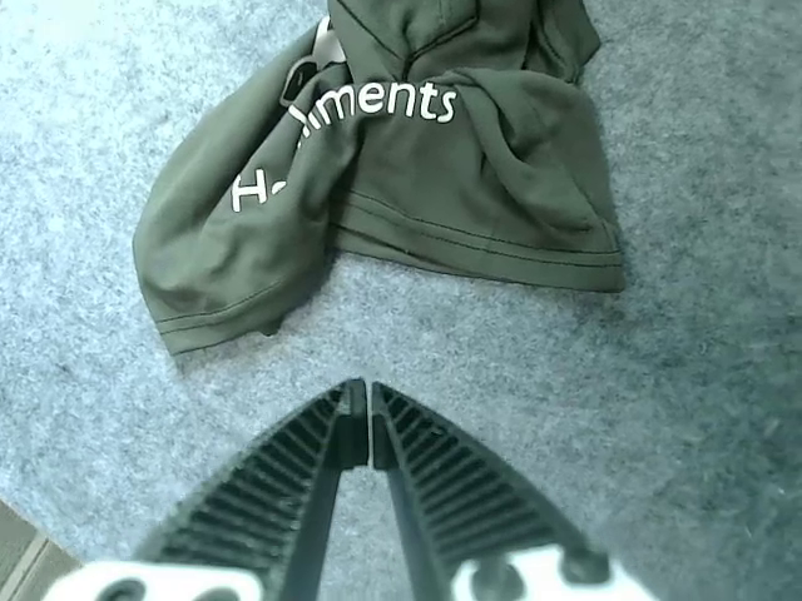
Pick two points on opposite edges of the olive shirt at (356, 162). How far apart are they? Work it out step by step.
Actual size ≈ 21.9 cm
Endpoints: (152, 191), (598, 128)
Size in pixels = √((598 - 152)² + (191 - 128)²) = 450 px
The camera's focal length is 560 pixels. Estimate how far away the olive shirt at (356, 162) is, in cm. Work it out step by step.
Distance = focal length × actual size / size in pixels = 560 × 21.9 / 450 = 27.3 cm
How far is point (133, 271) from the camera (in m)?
0.30
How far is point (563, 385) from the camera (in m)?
0.27
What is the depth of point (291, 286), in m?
0.27
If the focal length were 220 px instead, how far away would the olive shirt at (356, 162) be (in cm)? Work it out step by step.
Distance = focal length × actual size / size in pixels = 220 × 21.9 / 450 = 10.7 cm
